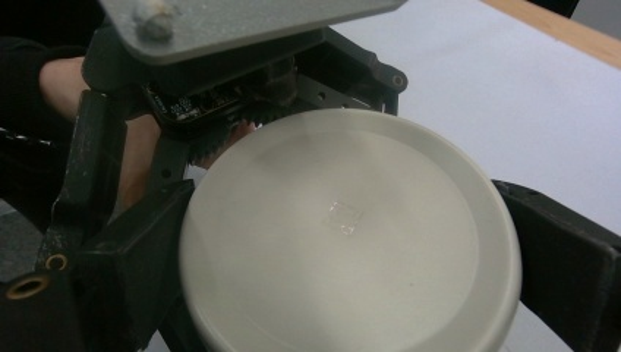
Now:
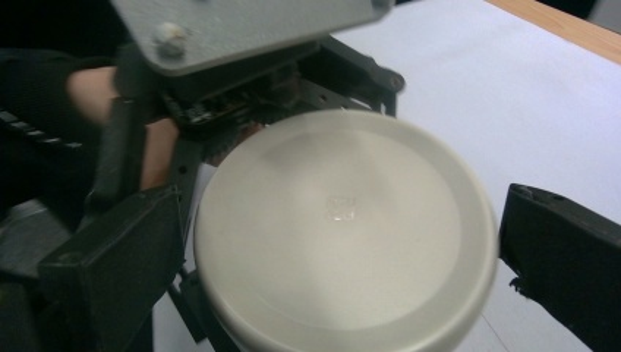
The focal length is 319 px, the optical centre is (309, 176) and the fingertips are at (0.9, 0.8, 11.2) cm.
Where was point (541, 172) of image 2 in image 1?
[536, 171]
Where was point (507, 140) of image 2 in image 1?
[502, 138]
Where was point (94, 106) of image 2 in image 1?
[66, 100]
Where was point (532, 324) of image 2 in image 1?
[536, 340]
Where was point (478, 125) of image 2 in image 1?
[473, 123]
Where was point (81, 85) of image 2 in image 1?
[53, 77]
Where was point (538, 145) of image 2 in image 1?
[532, 144]
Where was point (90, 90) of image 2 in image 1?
[62, 82]
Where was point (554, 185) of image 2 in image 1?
[549, 184]
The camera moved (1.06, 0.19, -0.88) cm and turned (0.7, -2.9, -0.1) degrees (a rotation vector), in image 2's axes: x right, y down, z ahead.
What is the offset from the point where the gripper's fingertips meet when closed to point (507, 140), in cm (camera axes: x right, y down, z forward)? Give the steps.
Same point in image 1: (502, 138)
Lens distortion: small
Corrected for the turn = (502, 138) rotated by (-0.7, 2.9, 0.1) degrees = (525, 141)
Parallax in x = 525 - 507 = 18 px
Pixels from centre = 525 - 309 = 216 px
Depth = (focal length * move right - pixels from centre * move ahead) / parallax = (319 * 1.06 - 216 * (-0.88)) / 18 = (338.14 - (-190.08)) / 18 = 528.22 / 18 = 29.3 cm
Right of the camera ≈ 18.4 cm
Down from the camera ≈ -3.4 cm
Offset = (right, down, depth) - fingertips = (18.4, -3.4, 29.3) - (0.9, 0.8, 11.2) = (17.5, -4.2, 18.1) cm
Between the fingers? no
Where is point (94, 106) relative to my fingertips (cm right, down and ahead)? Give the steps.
Same point in image 1: (66, 100)
Lens distortion: small
Corrected for the turn = (66, 100) rotated by (-0.7, 2.9, 0.1) degrees = (91, 106)
Parallax in x = 91 - 94 = -3 px, too small to triangulate
Depth ≈ 18.6 cm
Right of the camera ≈ -12.7 cm
Down from the camera ≈ -4.2 cm
Offset = (right, down, depth) - fingertips = (-12.7, -4.2, 18.6) - (0.9, 0.8, 11.2) = (-13.6, -5.0, 7.4) cm
Between the fingers? no
